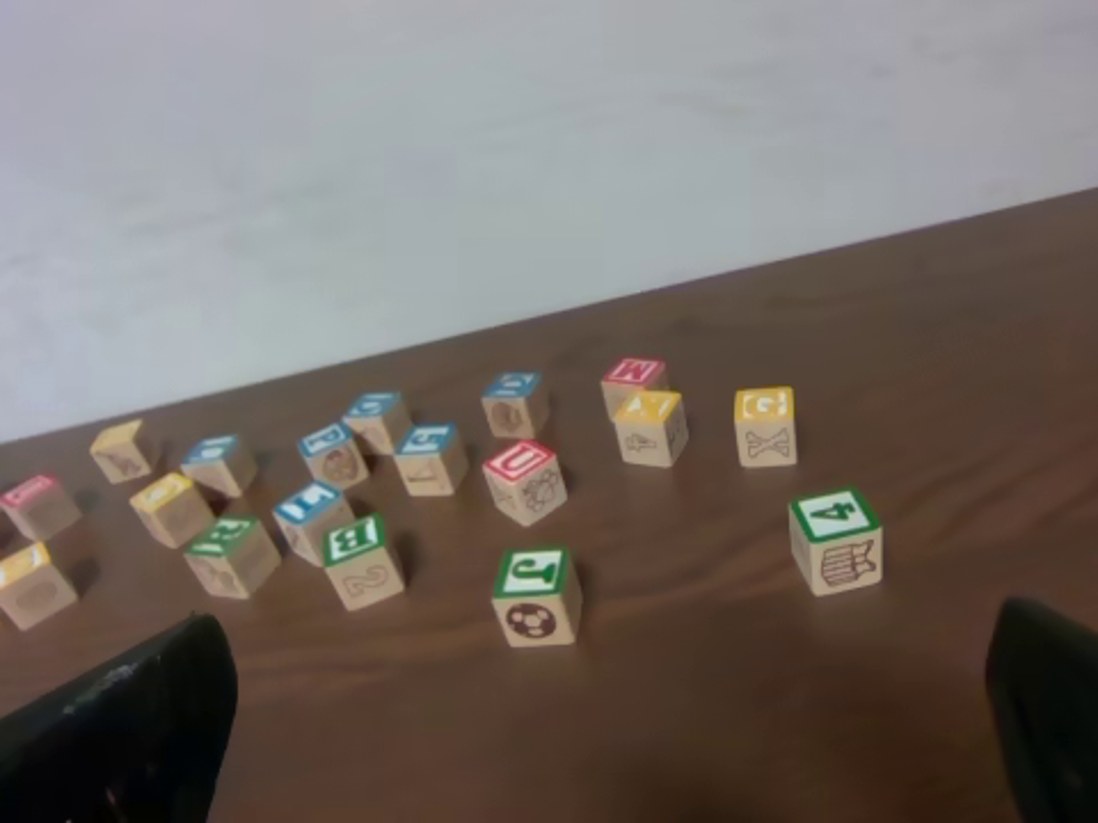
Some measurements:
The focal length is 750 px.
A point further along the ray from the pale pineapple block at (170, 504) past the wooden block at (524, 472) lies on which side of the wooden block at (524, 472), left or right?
Right

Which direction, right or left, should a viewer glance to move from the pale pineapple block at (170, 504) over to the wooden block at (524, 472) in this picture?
Right

